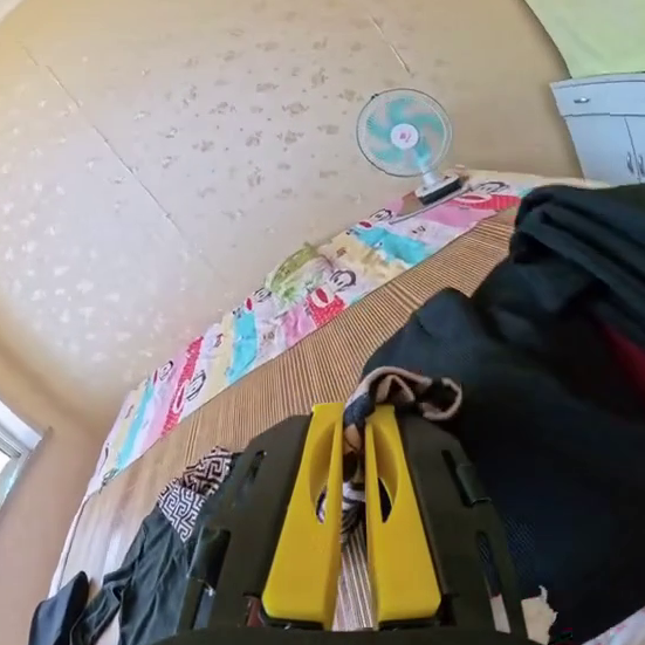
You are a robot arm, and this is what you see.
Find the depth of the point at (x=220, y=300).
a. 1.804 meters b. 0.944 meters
a
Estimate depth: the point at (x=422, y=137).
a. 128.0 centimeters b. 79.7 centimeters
a
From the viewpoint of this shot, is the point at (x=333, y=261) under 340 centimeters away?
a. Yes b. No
a
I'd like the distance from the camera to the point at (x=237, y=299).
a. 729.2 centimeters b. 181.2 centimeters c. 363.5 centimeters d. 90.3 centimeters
b
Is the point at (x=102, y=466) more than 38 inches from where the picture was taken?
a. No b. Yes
b
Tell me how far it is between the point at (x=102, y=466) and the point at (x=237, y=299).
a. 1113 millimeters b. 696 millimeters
a
